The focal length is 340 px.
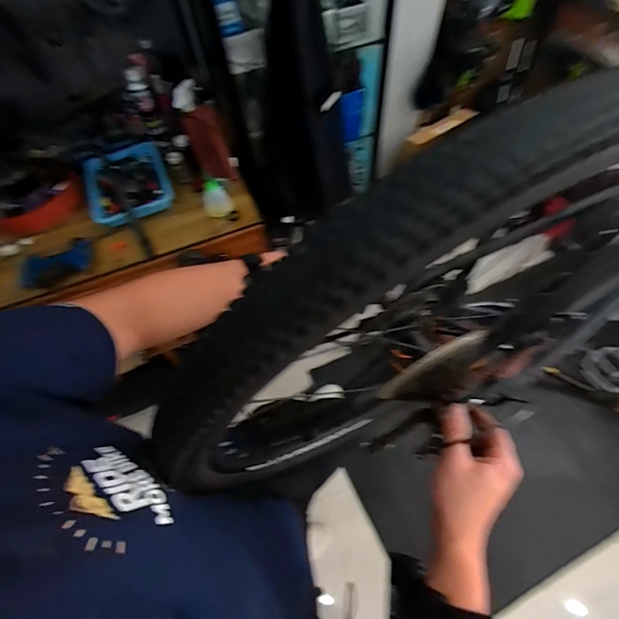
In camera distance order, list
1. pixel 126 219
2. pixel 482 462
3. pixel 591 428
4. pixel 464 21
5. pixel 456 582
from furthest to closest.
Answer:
pixel 464 21
pixel 591 428
pixel 126 219
pixel 482 462
pixel 456 582

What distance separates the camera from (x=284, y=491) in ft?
1.77

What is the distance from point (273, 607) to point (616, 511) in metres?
1.62

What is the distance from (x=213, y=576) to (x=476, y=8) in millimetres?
2180

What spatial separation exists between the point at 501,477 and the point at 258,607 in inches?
9.94

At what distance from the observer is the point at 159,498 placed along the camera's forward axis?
0.24 meters

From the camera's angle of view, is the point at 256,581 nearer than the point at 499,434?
Yes

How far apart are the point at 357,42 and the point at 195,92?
523mm

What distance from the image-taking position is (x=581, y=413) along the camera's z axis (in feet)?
4.85

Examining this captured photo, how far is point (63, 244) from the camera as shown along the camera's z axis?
3.187 feet

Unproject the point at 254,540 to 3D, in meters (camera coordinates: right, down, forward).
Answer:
(-0.057, 0.239, 0.354)

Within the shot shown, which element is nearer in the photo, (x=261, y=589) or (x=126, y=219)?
(x=261, y=589)

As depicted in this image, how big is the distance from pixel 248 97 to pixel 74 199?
60.4 cm

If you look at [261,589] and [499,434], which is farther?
[499,434]

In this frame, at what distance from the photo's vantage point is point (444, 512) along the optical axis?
1.062ft

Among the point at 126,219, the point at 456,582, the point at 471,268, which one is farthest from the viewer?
the point at 126,219

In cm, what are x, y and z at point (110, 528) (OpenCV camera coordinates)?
(-11.5, 12.7, 19.8)

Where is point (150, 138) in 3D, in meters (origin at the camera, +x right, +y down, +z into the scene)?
(-0.551, -0.591, 1.182)

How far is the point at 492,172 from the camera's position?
147mm

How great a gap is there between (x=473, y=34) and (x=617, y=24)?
2.032ft

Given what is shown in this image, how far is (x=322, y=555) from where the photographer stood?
1197 mm

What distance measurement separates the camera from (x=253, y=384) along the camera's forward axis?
0.18 metres

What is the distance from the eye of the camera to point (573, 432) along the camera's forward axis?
1462mm
